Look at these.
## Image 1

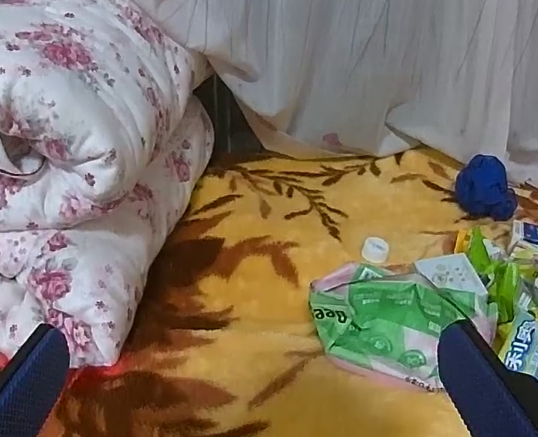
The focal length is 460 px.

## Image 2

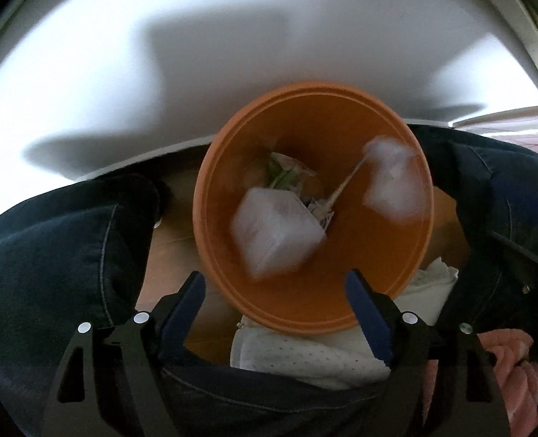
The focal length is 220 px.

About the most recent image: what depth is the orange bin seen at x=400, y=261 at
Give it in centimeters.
approx. 21.3 cm
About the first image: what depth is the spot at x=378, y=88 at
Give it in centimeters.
approx. 69.6 cm
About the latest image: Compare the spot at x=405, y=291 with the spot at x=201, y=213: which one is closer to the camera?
the spot at x=201, y=213
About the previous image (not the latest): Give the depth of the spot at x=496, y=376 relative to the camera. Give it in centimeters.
approx. 8.4 cm
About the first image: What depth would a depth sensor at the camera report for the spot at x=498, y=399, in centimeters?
approx. 8.1 cm
